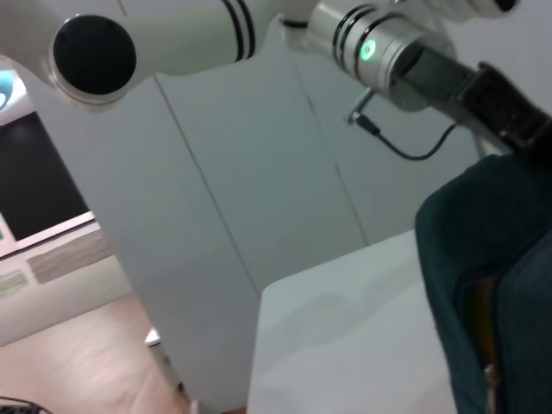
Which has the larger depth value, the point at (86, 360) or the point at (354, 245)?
the point at (86, 360)
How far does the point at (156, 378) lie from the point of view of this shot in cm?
229 cm
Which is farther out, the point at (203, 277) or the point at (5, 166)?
the point at (5, 166)
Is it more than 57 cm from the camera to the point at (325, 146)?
yes
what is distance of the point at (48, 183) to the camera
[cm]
436 cm
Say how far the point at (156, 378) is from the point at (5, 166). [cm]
291 cm
